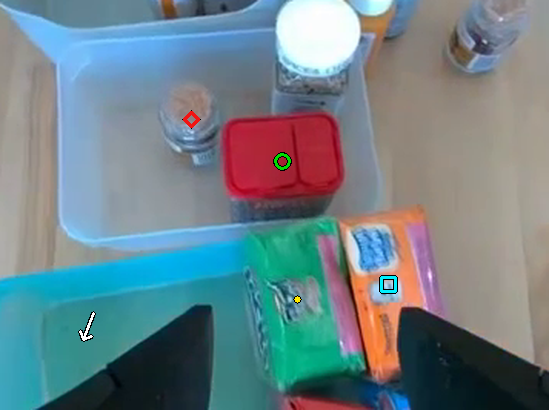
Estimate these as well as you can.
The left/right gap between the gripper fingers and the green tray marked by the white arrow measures 5.1 inches left.
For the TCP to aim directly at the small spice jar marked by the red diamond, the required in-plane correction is 2.1 inches left and 0.8 inches up.
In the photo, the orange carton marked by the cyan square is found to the right of the gripper.
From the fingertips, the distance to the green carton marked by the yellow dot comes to 4.1 inches.
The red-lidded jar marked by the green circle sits 6.9 inches from the gripper's fingertips.
